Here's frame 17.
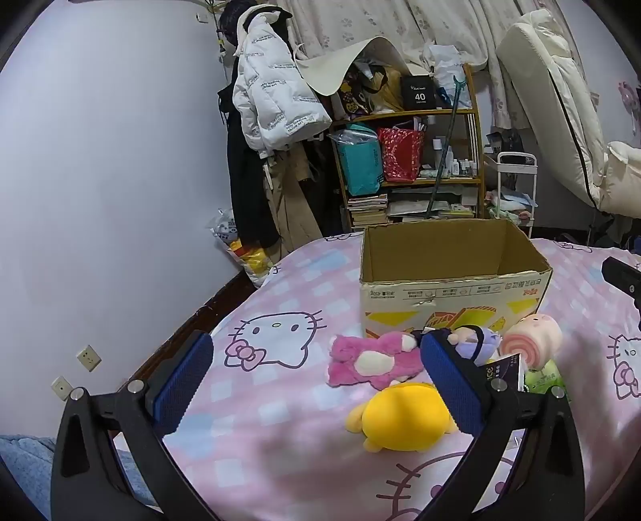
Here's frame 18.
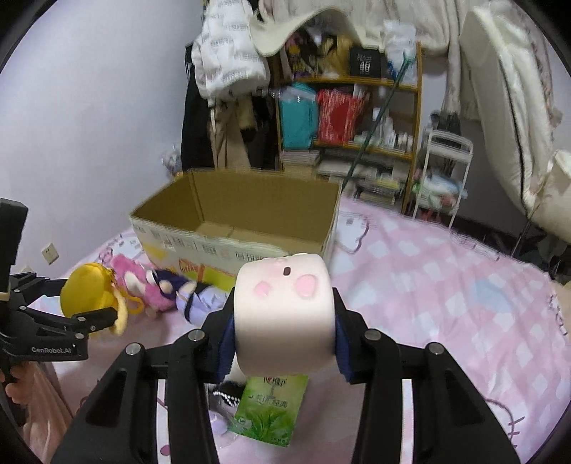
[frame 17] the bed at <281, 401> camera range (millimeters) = 264
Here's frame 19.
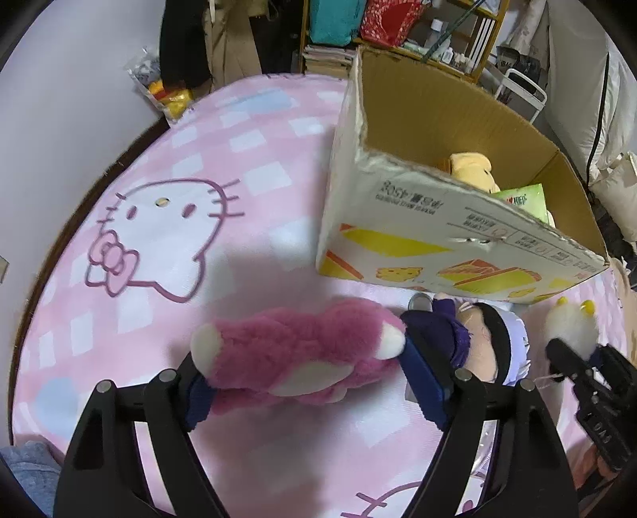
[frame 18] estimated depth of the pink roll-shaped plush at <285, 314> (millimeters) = 90
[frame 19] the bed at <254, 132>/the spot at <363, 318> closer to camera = spot at <363, 318>
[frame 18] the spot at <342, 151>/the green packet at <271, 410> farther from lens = spot at <342, 151>
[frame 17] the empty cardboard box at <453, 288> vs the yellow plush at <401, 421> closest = yellow plush
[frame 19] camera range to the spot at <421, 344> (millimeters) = 89
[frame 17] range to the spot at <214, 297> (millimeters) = 1218
